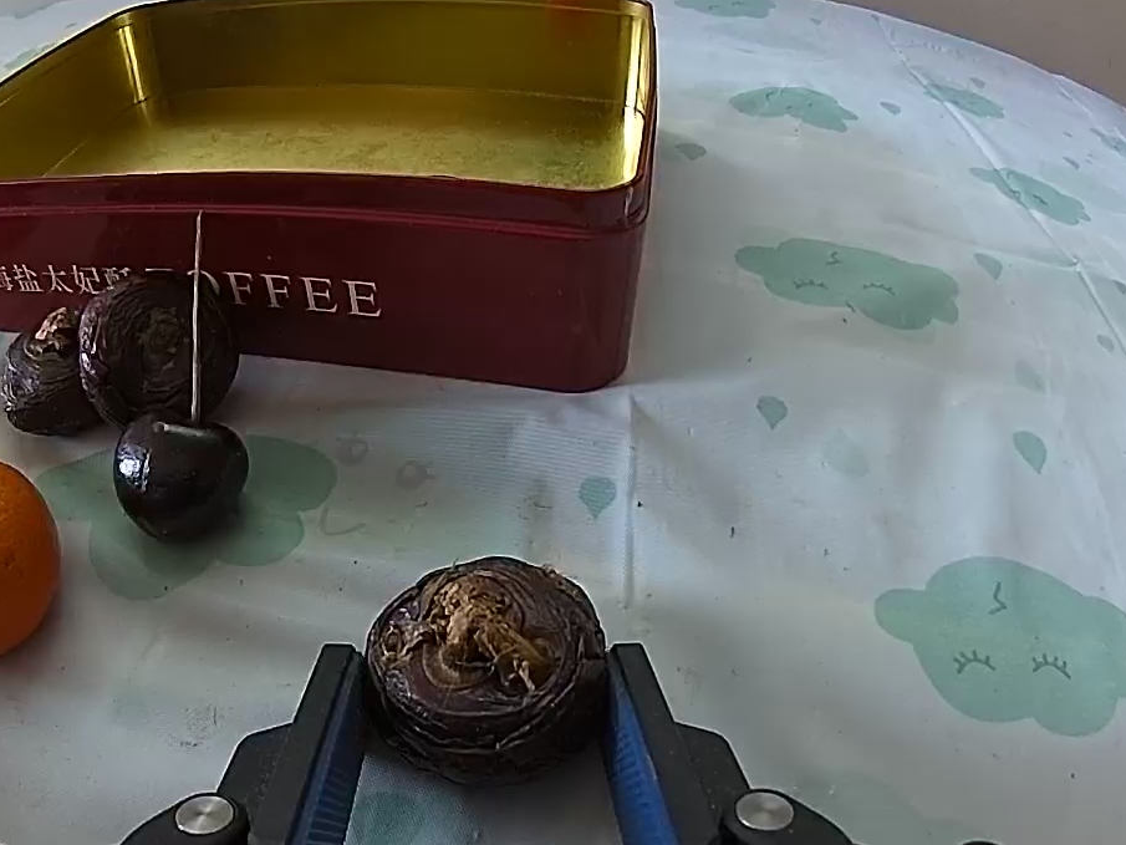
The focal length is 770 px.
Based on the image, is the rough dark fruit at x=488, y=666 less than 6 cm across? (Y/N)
Y.

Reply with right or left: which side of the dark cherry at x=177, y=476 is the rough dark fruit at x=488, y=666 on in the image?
right

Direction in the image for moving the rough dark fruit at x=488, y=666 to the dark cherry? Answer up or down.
up

